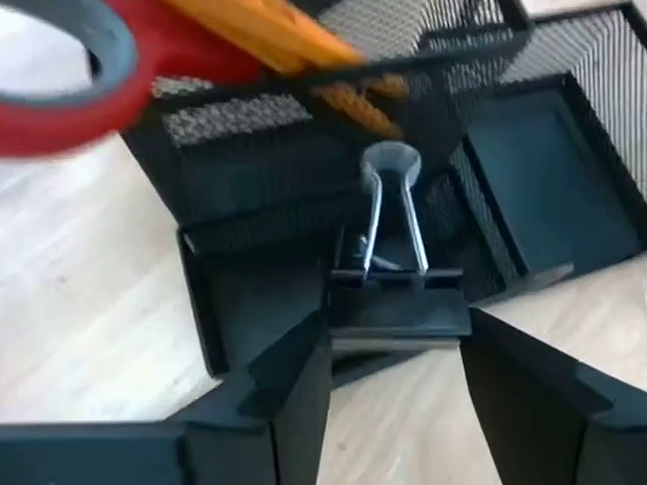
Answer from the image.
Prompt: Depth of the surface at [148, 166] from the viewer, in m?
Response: Looks like 0.116 metres.

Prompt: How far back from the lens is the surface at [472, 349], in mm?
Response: Roughly 93 millimetres.

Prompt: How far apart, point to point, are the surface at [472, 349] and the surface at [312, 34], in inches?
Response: Just about 3.0 inches.

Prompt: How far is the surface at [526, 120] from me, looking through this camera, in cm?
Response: I'd estimate 21.5 centimetres.

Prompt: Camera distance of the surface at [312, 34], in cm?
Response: The camera is 9.5 centimetres from the surface at [312, 34].

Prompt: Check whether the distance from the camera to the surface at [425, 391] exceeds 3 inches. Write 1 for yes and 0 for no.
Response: 1

